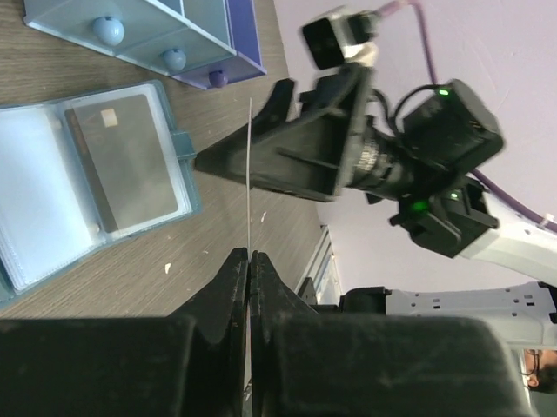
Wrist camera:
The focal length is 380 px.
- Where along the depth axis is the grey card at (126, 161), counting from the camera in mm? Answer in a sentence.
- The camera is 248 millimetres from the grey card at (126, 161).
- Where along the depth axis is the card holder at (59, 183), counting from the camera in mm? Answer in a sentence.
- The camera is 222 millimetres from the card holder at (59, 183).
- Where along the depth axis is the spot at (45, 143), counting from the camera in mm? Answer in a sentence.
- The camera is 216 millimetres from the spot at (45, 143).
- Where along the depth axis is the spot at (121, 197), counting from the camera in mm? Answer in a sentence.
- The camera is 250 millimetres from the spot at (121, 197).
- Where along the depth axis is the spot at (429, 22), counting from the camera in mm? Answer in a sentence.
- The camera is 666 millimetres from the spot at (429, 22).
